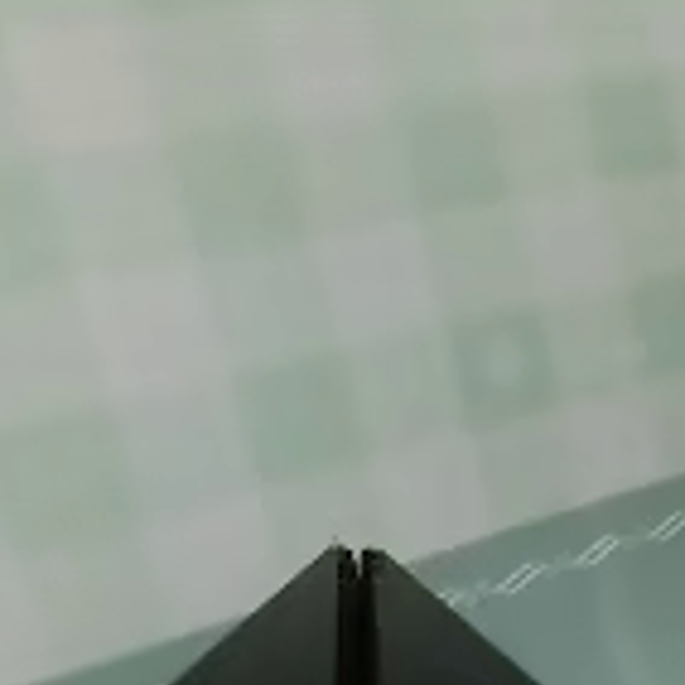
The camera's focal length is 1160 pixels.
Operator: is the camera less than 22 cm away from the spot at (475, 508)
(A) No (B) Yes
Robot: A
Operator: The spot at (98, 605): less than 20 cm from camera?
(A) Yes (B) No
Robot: B
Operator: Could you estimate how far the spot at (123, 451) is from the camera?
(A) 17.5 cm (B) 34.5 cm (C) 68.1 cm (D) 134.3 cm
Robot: B
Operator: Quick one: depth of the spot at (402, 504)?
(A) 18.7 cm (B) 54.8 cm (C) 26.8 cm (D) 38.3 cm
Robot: D
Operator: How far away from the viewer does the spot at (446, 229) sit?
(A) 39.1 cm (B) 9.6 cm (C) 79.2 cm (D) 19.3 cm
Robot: A
